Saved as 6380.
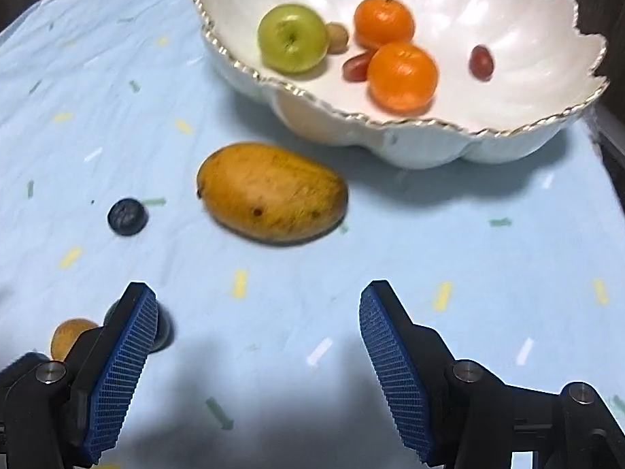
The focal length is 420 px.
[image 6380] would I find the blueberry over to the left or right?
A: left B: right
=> A
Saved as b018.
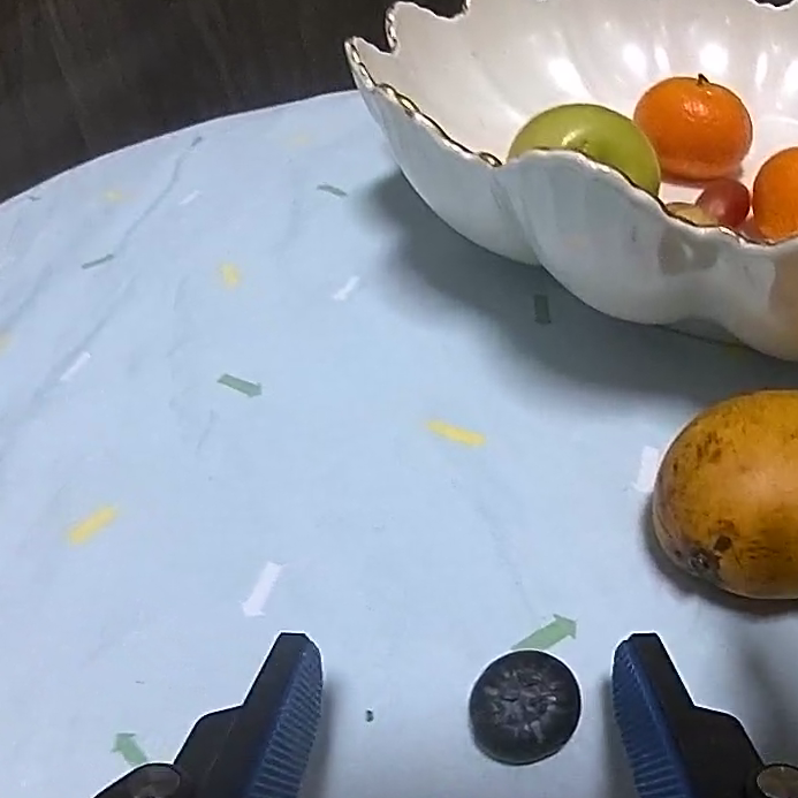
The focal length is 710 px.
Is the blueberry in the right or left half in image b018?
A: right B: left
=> A
